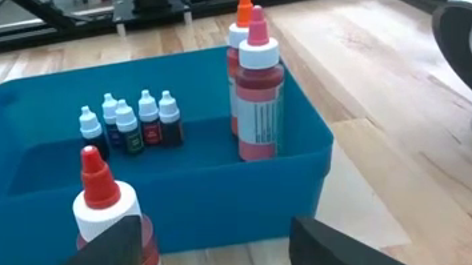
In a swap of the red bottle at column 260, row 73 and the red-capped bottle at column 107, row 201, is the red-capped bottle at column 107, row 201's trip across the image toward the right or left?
Right.
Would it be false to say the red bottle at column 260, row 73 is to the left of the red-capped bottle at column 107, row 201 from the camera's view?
Yes.
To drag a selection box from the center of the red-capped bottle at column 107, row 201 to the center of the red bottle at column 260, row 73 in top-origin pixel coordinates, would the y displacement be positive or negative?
Negative.
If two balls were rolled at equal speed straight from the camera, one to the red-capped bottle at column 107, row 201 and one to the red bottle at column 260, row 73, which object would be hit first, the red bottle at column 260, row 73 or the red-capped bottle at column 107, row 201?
The red-capped bottle.
